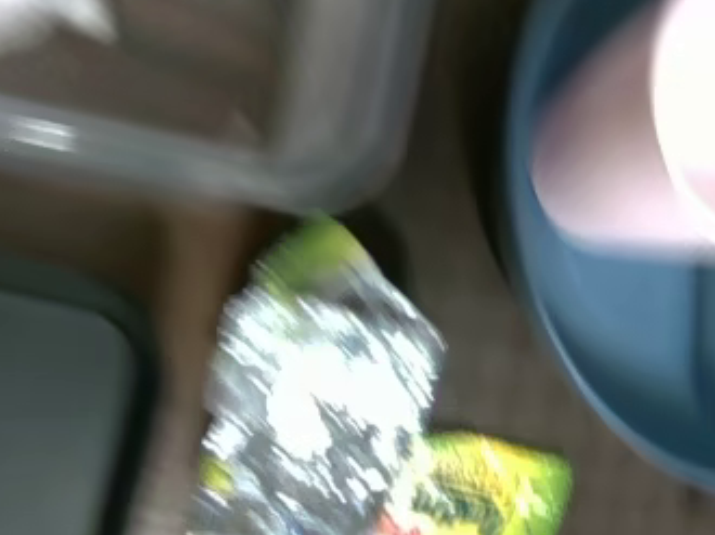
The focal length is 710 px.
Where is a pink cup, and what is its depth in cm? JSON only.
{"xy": [707, 150], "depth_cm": 18.1}
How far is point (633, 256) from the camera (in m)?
0.263
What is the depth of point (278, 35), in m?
0.219
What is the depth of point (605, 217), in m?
0.209
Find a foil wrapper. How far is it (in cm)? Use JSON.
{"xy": [328, 356], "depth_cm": 19.8}
